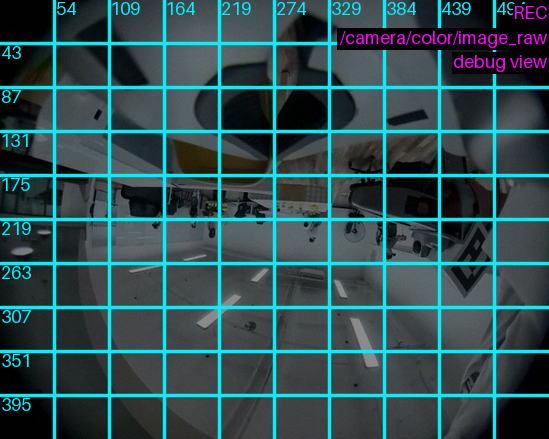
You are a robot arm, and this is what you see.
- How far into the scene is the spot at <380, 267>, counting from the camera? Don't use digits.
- eleven feet
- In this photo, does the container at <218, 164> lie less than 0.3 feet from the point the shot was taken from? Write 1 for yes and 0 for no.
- 0
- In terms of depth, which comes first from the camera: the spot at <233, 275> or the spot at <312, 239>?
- the spot at <312, 239>
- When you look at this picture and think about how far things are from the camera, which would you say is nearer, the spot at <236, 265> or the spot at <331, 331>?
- the spot at <331, 331>
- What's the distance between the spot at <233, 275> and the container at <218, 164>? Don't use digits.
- nineteen feet
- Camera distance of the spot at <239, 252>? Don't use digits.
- eighteen feet
